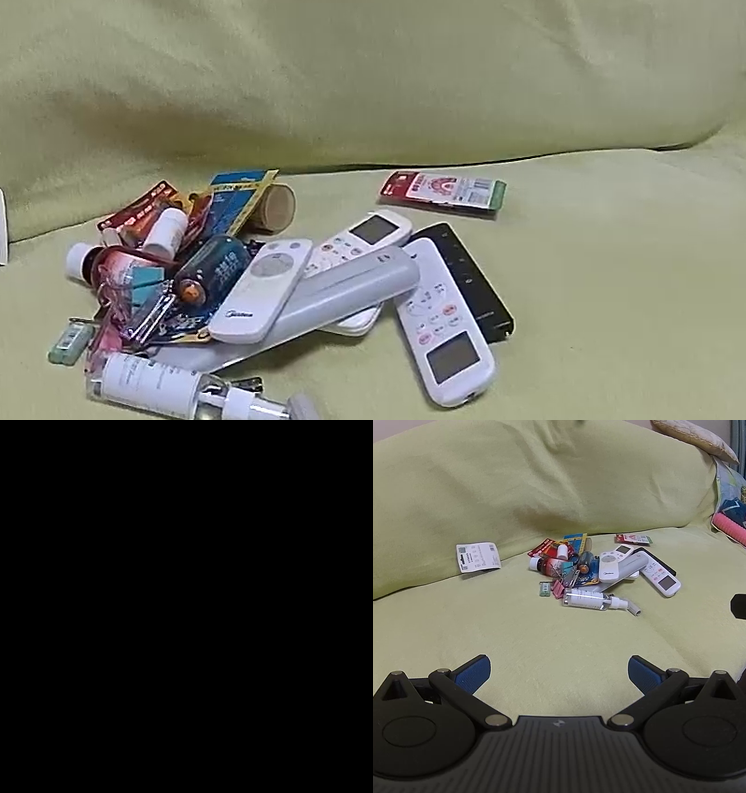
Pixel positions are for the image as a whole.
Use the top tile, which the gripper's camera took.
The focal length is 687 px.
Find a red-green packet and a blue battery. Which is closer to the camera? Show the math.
Red-green packet: at (441, 190), depth ≈ 64.5 cm
Blue battery: at (213, 273), depth ≈ 51.2 cm
Comparison: 51.2 < 64.5
Closer: blue battery
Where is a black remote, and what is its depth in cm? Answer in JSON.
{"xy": [472, 282], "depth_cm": 49.9}
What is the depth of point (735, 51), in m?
0.74
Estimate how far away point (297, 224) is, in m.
0.65
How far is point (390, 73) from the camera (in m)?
0.69
